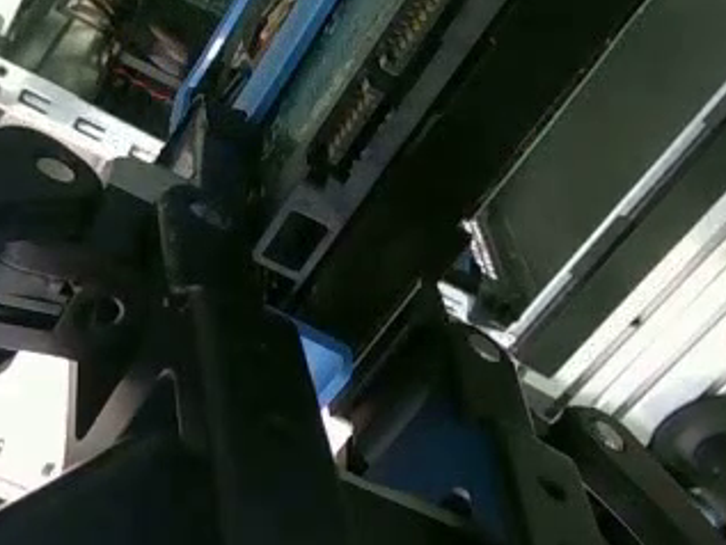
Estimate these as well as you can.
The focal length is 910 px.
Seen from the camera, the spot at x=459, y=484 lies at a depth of 106 mm.
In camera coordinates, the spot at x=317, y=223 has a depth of 132 mm.
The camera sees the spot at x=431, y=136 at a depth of 127 mm.
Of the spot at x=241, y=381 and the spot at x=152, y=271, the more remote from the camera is the spot at x=152, y=271.
